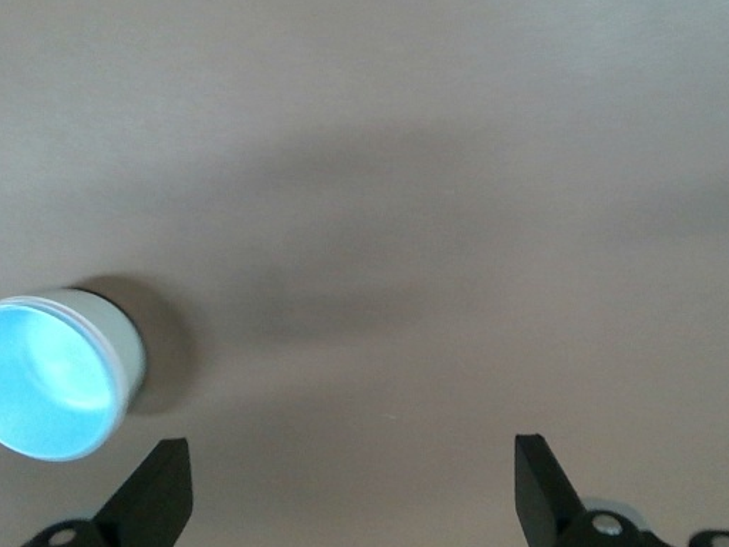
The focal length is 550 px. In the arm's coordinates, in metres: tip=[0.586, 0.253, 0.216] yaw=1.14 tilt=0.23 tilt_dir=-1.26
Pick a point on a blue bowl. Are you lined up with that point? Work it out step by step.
Blue bowl: pixel (37, 375)
Where the gripper would land: (425, 246)
Error right in the picture ≈ -0.277 m
Error up in the picture ≈ -0.093 m
Picture right, in the arm's axes = (cos(yaw), sin(yaw)) = (cos(1.14), sin(1.14)) = (0.418, 0.909)
Picture up, in the arm's axes = (-sin(yaw), cos(yaw)) = (-0.909, 0.418)
Move = error right · picture right + error up · picture up = -0.277 · (0.418, 0.909) + (-0.093) · (-0.909, 0.418) = (-0.031, -0.291) m
Goal = tip + move = (0.586, 0.253) + (-0.031, -0.291) = (0.555, -0.038) m
Distance to move = √((-0.031)² + (-0.291)²) = 0.293 m
Lined up (within 0.02 m)? 0.293 ≥ 0.02, so no
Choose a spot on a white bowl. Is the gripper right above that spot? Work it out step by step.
White bowl: pixel (126, 335)
Where the gripper would land: (425, 246)
Error right in the picture ≈ -0.211 m
Error up in the picture ≈ -0.064 m
Picture right, in the arm's axes = (cos(yaw), sin(yaw)) = (cos(1.14), sin(1.14)) = (0.418, 0.909)
Picture up, in the arm's axes = (-sin(yaw), cos(yaw)) = (-0.909, 0.418)
Move = error right · picture right + error up · picture up = -0.211 · (0.418, 0.909) + (-0.064) · (-0.909, 0.418) = (-0.030, -0.219) m
Goal = tip + move = (0.586, 0.253) + (-0.030, -0.219) = (0.556, 0.034) m
Distance to move = √((-0.030)² + (-0.219)²) = 0.221 m
Lined up (within 0.02 m)? 0.221 ≥ 0.02, so no
